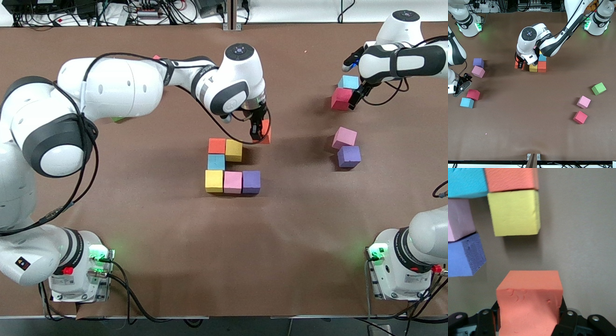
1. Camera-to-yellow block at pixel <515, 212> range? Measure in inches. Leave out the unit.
7.4
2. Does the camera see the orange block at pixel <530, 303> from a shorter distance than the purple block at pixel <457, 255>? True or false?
true
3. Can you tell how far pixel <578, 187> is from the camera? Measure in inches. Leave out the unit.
8.5
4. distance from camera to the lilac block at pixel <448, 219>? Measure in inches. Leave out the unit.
7.8
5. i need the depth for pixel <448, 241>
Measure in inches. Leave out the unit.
8.7
